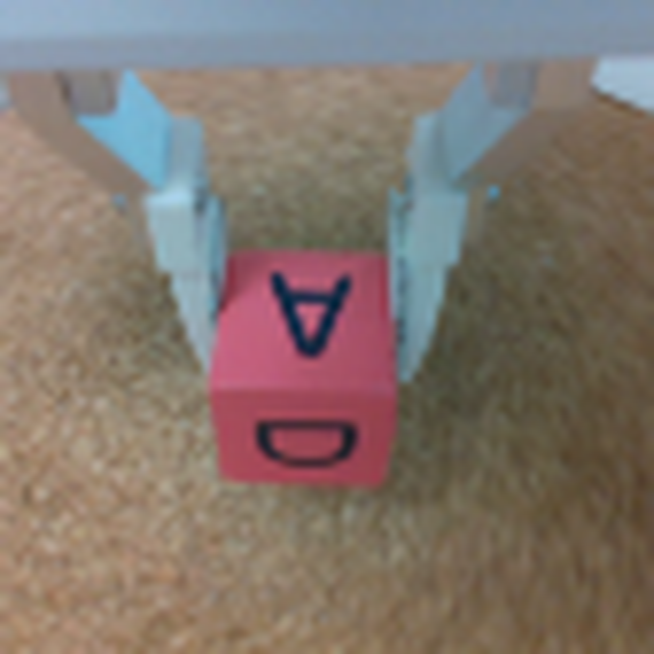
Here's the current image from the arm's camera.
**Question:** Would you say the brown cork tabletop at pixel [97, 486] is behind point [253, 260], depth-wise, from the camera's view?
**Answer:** Yes.

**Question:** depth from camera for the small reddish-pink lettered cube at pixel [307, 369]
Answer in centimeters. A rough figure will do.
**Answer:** 16 cm.

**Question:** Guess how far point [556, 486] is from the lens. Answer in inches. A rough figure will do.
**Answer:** 8 in.

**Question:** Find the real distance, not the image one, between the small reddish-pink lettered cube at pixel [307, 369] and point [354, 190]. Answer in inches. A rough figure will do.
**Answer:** 5 in.

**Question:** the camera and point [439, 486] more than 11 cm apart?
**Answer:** Yes.

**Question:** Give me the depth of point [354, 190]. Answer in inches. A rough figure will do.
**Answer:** 11 in.

